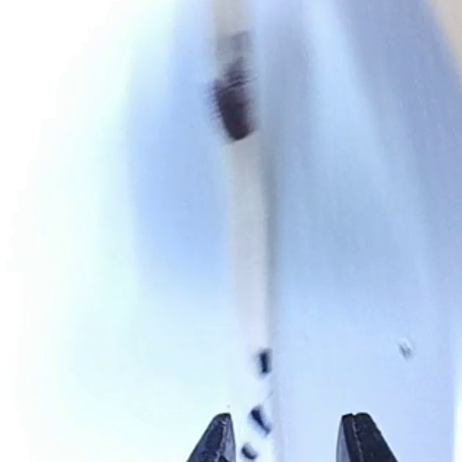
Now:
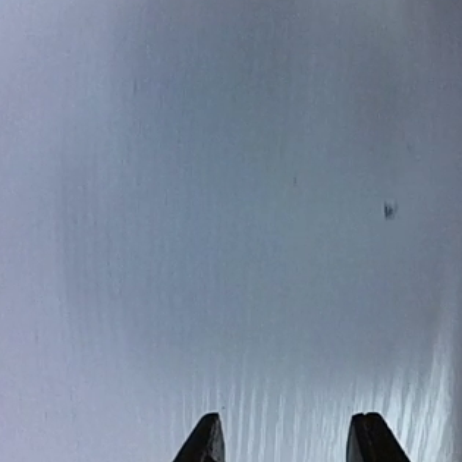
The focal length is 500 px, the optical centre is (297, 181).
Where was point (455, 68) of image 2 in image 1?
[457, 196]
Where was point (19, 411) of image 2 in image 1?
out of view
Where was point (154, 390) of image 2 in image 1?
out of view
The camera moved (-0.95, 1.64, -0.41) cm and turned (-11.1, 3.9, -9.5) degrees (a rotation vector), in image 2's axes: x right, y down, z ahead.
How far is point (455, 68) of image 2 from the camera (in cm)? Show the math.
Same point in image 1: (457, 196)
Lens distortion: too large to triangulate
Estimated depth ≈ 12.7 cm
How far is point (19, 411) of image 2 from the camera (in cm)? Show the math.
Same point in image 1: out of view, so can't triangulate
Estimated depth ≈ 13.9 cm
